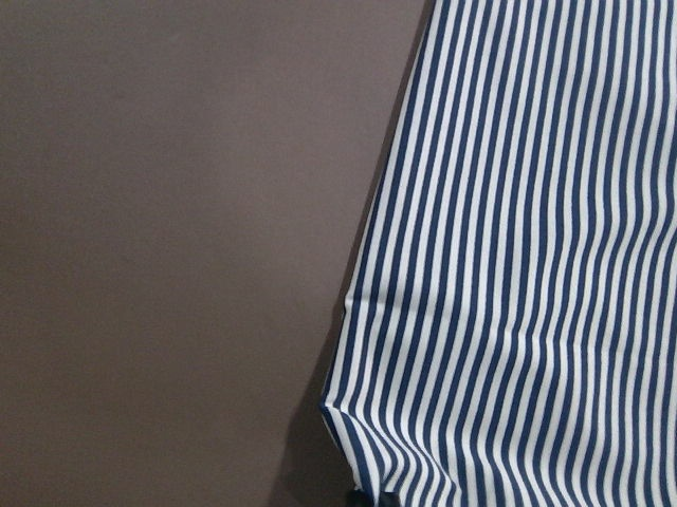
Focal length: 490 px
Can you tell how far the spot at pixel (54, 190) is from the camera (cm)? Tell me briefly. Its depth is about 19.5cm.
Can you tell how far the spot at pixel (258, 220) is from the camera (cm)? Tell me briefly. Looks like 19.8cm.
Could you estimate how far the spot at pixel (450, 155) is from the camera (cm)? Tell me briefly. 20.2cm or so.
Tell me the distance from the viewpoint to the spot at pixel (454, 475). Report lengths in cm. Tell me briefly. Close to 18.7cm.
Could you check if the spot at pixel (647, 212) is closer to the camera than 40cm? Yes
